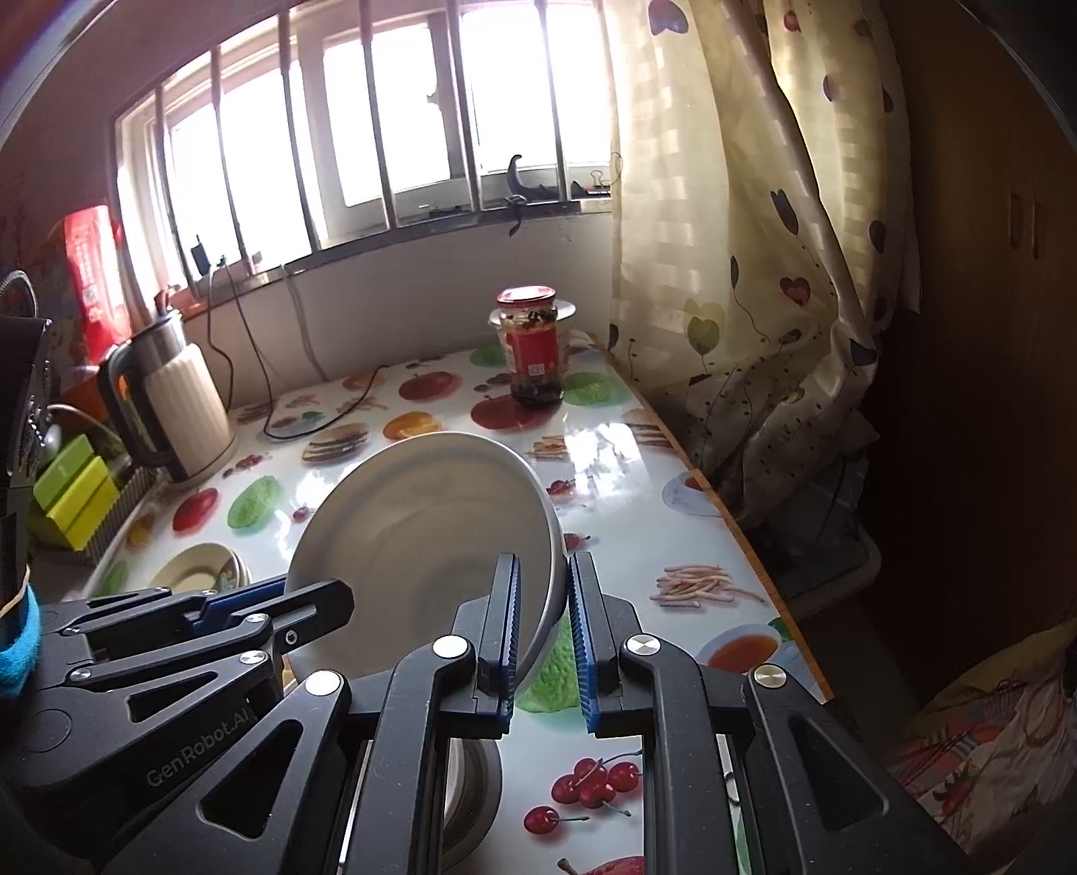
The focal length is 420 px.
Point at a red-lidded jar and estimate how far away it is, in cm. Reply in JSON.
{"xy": [529, 308], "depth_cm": 42.0}
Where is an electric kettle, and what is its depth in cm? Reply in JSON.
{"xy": [192, 423], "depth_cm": 42.6}
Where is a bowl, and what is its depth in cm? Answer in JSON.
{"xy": [417, 527], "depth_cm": 16.5}
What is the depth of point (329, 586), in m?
0.13
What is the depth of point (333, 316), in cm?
61.4
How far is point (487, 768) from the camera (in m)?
0.16
